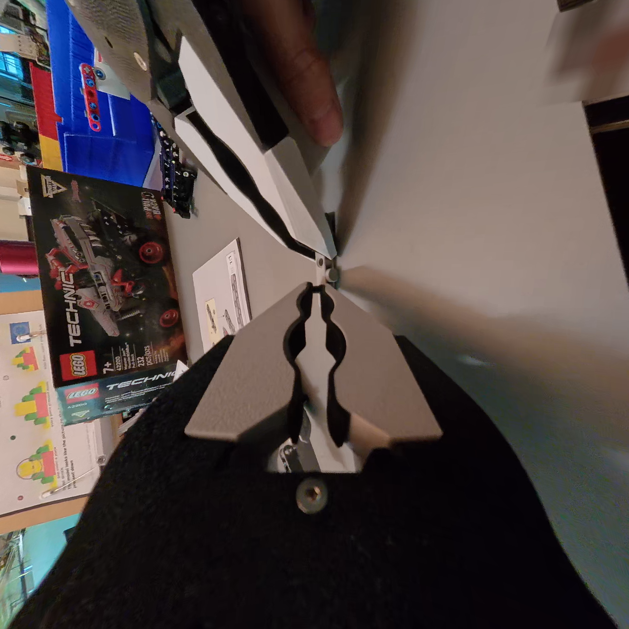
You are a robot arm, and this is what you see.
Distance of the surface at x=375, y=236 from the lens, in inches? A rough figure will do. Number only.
5
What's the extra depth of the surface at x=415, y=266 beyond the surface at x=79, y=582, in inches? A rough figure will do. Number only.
3
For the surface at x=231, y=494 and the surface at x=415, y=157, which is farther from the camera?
surface at x=415, y=157
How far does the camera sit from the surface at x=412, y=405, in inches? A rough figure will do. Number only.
3
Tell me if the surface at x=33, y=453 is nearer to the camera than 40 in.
Yes
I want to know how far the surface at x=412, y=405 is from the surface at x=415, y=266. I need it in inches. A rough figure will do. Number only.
3
